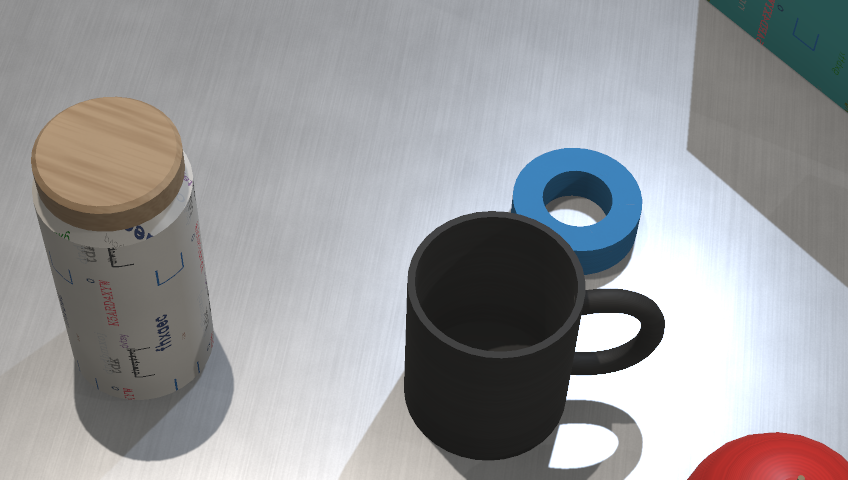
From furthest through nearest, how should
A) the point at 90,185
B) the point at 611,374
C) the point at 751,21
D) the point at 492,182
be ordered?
1. the point at 751,21
2. the point at 492,182
3. the point at 611,374
4. the point at 90,185

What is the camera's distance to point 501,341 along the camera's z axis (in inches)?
29.87

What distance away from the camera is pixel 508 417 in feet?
2.297

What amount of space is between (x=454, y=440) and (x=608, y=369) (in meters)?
0.072

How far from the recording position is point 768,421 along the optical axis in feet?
2.438

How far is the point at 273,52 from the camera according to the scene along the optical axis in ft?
2.823

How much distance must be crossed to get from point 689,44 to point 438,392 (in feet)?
0.882

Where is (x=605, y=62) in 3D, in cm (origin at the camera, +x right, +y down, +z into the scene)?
(9.1, -8.9, 86.2)

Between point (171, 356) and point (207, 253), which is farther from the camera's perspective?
point (207, 253)

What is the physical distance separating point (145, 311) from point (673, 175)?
274 millimetres

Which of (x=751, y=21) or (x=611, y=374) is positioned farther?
(x=751, y=21)

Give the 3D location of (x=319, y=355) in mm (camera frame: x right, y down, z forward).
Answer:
(-46, 51, 757)

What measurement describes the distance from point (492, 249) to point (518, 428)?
0.246 feet

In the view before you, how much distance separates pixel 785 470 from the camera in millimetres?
646

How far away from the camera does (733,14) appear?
876mm

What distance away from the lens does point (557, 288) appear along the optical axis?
2.351 feet

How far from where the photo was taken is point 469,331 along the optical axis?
2.498ft
